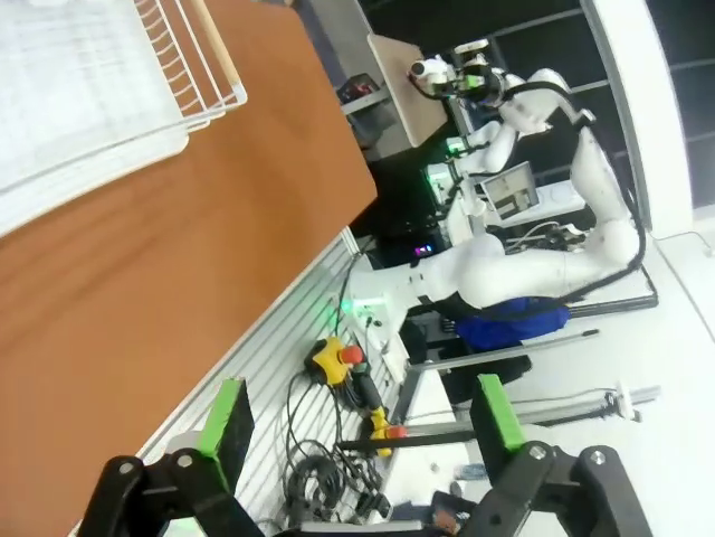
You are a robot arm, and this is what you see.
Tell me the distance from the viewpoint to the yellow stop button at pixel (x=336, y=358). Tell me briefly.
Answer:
About 81.7 cm from the camera.
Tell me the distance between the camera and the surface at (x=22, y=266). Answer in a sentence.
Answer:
It's roughly 30.9 cm from the lens.
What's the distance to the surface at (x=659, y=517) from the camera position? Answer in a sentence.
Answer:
That's 116.9 cm.
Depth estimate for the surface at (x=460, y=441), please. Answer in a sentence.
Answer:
It's roughly 68.8 cm from the lens.
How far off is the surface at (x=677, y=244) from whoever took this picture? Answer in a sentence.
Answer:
That's 275.5 cm.
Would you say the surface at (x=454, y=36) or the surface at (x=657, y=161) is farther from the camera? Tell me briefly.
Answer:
Farther: the surface at (x=454, y=36)
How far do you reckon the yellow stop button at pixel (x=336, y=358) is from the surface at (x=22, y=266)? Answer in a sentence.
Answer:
That's roughly 61.5 cm.
